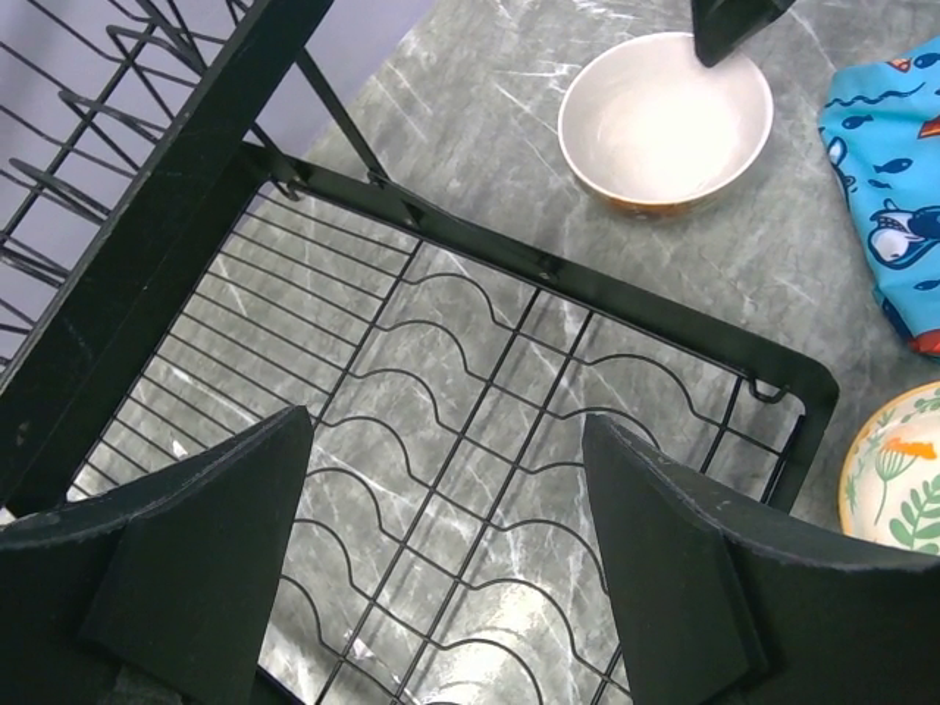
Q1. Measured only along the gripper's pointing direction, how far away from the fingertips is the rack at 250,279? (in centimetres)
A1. roughly 24.2 cm

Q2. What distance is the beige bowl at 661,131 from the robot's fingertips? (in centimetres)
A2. roughly 32.0 cm

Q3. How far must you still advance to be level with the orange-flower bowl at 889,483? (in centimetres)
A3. roughly 5.8 cm

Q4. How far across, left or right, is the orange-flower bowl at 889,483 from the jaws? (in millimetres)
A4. 223 mm right

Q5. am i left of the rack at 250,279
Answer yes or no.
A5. no

